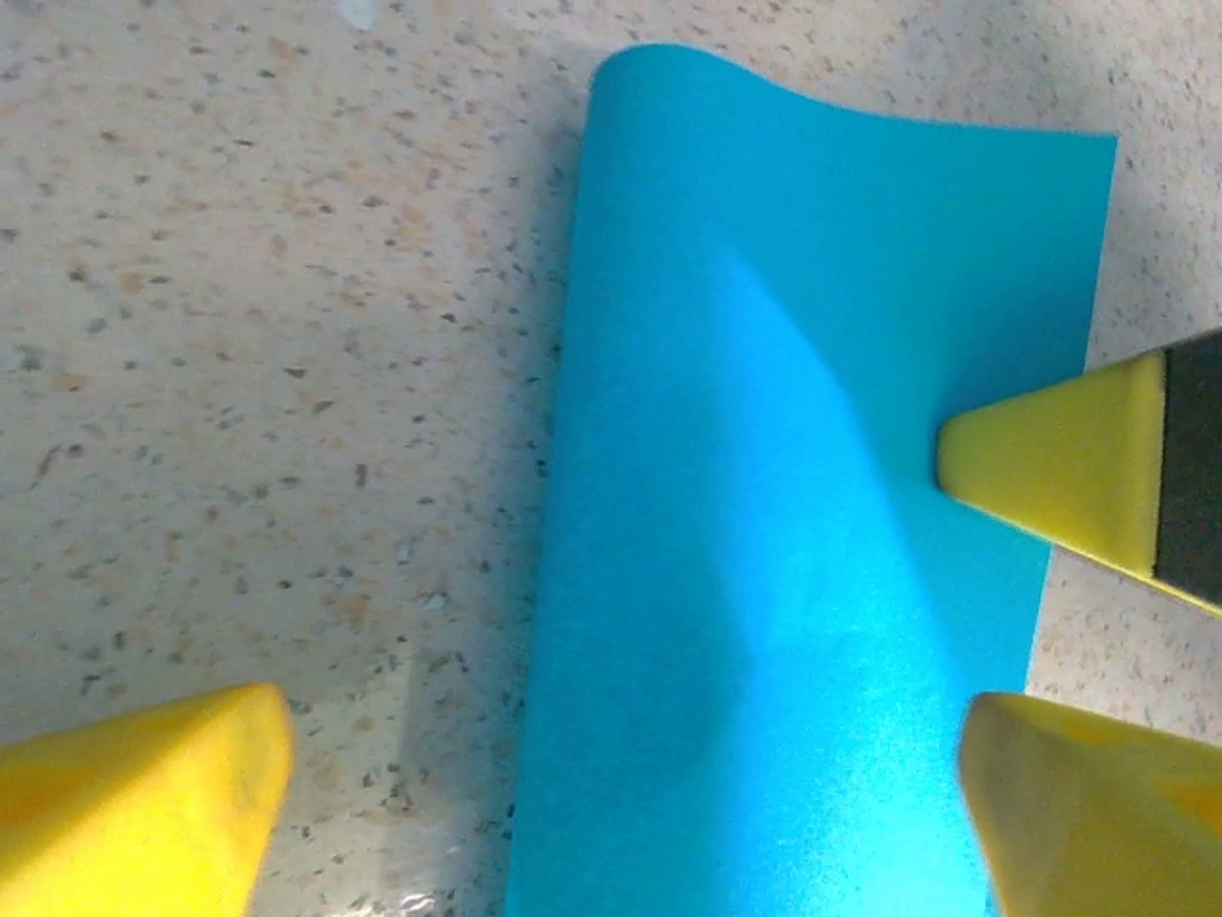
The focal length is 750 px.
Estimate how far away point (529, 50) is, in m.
0.164
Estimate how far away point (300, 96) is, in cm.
14.2
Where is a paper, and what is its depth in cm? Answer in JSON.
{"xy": [774, 619], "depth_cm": 14.0}
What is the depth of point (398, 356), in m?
0.143
